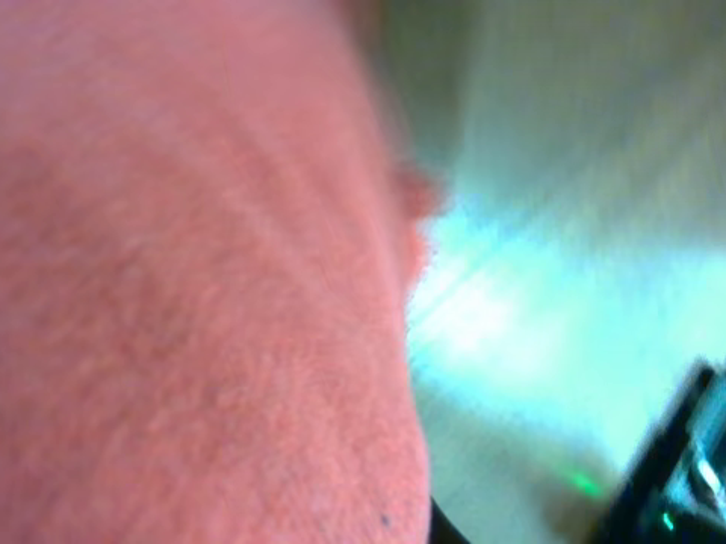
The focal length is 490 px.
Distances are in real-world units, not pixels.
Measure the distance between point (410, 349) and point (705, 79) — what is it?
42.5cm

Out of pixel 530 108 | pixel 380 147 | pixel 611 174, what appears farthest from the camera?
pixel 611 174

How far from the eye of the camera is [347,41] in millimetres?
234

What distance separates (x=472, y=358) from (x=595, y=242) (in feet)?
0.517

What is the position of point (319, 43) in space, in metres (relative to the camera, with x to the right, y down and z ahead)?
(-0.020, -0.104, 0.221)

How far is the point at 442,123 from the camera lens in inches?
11.07

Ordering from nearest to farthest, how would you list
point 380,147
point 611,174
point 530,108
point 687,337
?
point 380,147
point 530,108
point 611,174
point 687,337

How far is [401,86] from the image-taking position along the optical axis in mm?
259

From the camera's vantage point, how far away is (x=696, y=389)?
563mm

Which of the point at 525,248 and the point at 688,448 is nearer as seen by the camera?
the point at 525,248

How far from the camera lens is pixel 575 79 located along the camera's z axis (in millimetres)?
357

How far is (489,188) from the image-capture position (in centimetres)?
31.2

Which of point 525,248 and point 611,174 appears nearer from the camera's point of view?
point 525,248

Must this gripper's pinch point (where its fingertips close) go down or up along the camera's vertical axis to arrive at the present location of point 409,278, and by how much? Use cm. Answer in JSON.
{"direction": "up", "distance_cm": 3.0}

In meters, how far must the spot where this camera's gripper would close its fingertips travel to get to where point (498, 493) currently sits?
0.311

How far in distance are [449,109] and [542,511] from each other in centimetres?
32.1

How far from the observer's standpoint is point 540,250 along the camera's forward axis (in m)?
0.355

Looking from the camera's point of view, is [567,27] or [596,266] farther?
[596,266]

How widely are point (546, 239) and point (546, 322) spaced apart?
0.201ft

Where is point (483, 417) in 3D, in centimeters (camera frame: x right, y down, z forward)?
(8.0, 9.8, 33.7)

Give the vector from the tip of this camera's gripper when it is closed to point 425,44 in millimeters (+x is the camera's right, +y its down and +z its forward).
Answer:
(42, -156, 172)

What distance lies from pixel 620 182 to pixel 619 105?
0.060 meters

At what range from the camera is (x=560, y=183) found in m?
0.360

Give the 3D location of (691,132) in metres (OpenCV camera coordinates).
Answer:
(0.308, -0.132, 0.485)

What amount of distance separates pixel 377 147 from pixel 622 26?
0.866 feet

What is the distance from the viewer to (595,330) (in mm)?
418
